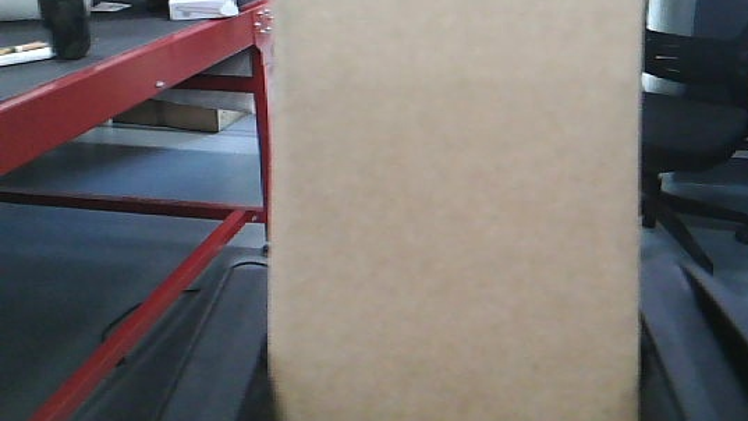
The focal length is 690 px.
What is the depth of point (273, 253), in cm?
8.4
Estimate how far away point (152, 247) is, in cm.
216.2
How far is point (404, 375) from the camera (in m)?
0.084
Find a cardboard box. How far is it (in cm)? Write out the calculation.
Pixel: (453, 89)
Edge pixels: (276, 144), (637, 144)
Size in the image = 637 - 276 = 361 px
Actual size ≈ 4.4 cm
Distance = focal length · actual size / size in the image = 690 · 4.4 / 361 = 8.4 cm
